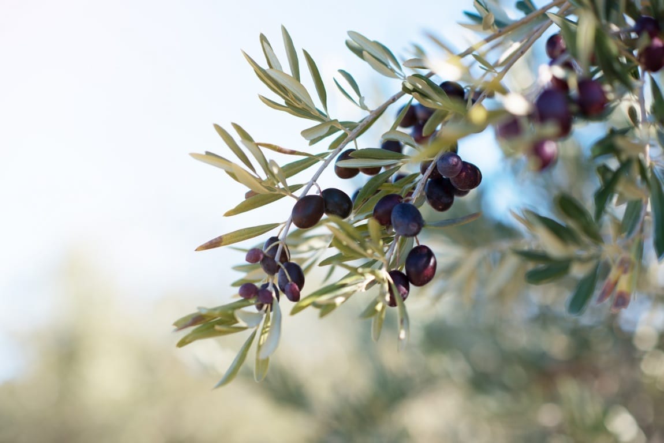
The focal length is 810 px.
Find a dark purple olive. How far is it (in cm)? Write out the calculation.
Location: (554, 110)
Opposite edges: (543, 91), (567, 134)
Apparent size = sqrt((567 - 543)**2 + (134 - 91)**2) = 49 px
Physical size ~ 2.0 cm
Distance from the camera = focal length * physical size / apparent size = 810 * 2.0 / 49 = 33.1 cm
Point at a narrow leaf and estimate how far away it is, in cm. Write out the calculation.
Location: (237, 236)
Opposite edges: (196, 248), (280, 224)
Apparent size = sqrt((280 - 196)**2 + (248 - 224)**2) = 87 px
Physical size ~ 5.3 cm
Distance from the camera = focal length * physical size / apparent size = 810 * 5.3 / 87 = 49.3 cm
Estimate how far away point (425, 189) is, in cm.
47.8
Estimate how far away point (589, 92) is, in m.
0.35
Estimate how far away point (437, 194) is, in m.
0.47
